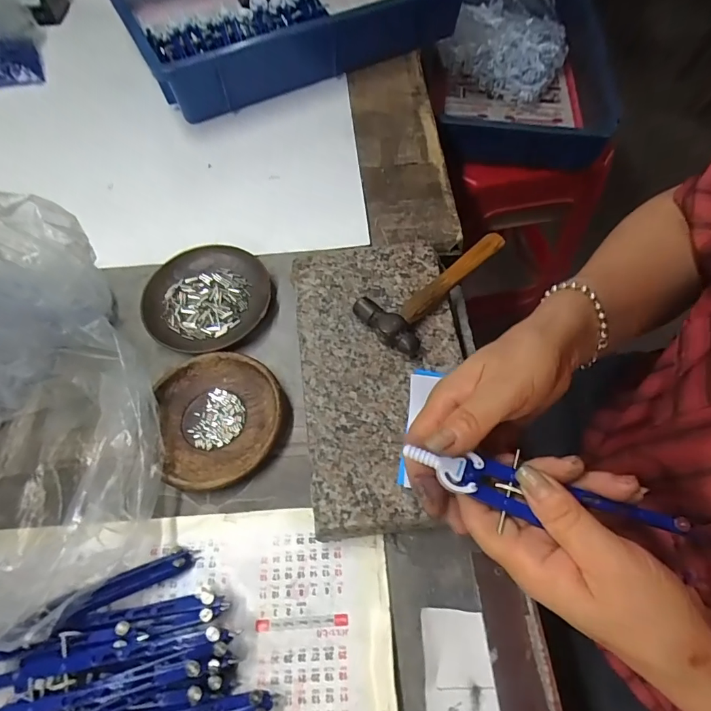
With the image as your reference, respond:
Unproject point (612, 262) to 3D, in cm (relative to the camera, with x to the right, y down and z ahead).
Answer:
(18.1, -6.5, 30.5)

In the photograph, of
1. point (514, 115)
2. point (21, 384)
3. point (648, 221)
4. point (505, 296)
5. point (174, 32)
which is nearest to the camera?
point (648, 221)

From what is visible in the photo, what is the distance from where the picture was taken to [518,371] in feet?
0.812

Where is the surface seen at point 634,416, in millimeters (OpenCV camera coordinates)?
(197, 43, 306)

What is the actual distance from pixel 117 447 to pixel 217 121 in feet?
1.490

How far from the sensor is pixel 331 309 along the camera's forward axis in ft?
1.255

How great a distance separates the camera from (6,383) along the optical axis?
373 mm

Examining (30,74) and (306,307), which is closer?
(306,307)

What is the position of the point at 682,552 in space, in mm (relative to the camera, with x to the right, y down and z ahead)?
(193, 117, 256)

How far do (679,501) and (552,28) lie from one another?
0.882 meters

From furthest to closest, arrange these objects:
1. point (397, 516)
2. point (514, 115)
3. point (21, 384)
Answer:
point (514, 115) → point (21, 384) → point (397, 516)

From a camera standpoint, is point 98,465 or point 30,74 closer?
point 98,465

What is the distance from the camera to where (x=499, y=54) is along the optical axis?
0.761m

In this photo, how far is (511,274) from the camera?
43.73 inches

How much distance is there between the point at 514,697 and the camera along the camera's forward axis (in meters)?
0.271

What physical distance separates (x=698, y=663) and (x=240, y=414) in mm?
310

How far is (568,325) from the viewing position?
0.267m

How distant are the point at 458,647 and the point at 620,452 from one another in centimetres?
16.7

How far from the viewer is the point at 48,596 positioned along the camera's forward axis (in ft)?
0.879

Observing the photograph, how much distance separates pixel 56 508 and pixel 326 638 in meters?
0.224

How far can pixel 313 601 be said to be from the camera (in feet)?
0.986

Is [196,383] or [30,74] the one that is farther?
[30,74]

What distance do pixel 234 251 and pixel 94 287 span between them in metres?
0.127
